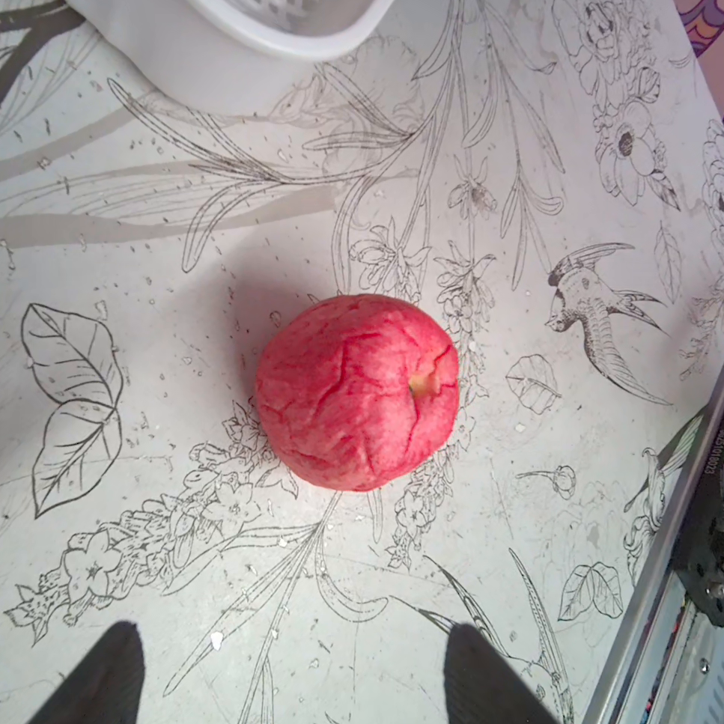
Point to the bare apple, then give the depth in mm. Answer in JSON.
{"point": [357, 392], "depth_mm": 158}
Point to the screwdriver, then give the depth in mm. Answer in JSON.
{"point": null, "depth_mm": null}
